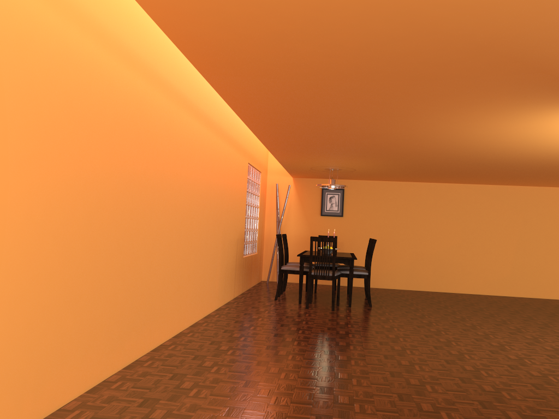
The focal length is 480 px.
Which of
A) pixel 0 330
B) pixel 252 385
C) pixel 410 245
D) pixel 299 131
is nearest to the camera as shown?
pixel 0 330

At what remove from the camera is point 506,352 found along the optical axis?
3737 mm

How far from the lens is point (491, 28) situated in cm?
194

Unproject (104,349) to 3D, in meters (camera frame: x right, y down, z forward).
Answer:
(-0.95, 0.76, 2.62)

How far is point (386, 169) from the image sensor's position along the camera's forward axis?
20.8 ft

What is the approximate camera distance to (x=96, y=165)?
8.04 ft

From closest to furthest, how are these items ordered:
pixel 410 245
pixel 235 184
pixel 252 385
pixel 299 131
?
pixel 252 385 → pixel 299 131 → pixel 235 184 → pixel 410 245

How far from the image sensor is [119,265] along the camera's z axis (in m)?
2.76

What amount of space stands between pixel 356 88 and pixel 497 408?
6.21 ft

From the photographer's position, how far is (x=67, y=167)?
2192 millimetres

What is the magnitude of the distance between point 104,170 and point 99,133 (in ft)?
0.64

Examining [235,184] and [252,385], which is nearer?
[252,385]

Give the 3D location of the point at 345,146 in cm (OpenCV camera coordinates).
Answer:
(66, -62, 479)

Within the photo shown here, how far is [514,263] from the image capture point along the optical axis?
7.47 metres

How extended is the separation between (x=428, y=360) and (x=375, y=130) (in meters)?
1.82

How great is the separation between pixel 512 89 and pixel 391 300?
407 cm

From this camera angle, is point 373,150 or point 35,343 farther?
point 373,150

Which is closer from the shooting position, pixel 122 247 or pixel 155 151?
pixel 122 247

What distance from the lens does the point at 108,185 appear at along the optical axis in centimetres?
259

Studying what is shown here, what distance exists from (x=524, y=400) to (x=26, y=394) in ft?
8.12

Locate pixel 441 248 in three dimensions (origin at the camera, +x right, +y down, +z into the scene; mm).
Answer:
(2547, 614, 7617)

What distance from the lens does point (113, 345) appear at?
8.94 feet

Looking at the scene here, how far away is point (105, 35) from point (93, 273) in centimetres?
122
